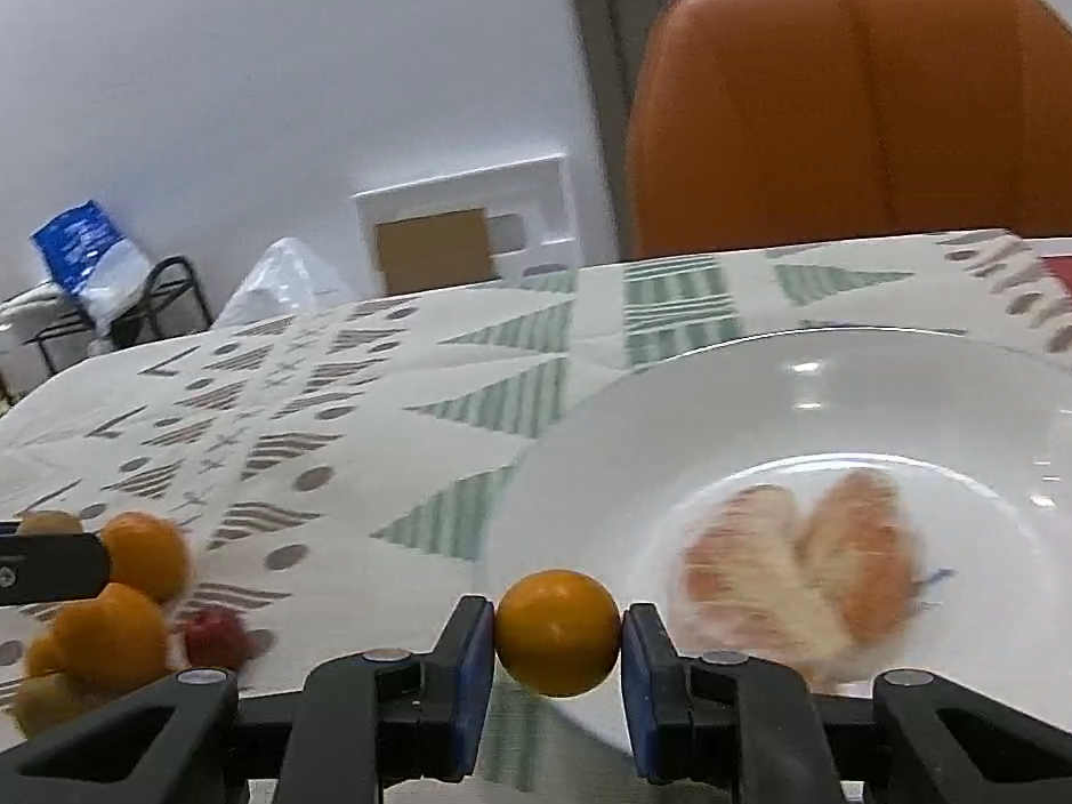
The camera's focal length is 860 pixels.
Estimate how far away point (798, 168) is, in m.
0.700
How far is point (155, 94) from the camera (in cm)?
169.8
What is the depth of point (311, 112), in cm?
168.9
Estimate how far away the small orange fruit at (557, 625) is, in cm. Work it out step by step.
Actual span: about 2.1 cm
Edges: (557, 570), (557, 697)
Apparent span = 697 - 570 = 127 px
Distance from the camera = focal length * actual span / apparent span = 860 * 2.1 / 127 = 14.2 cm
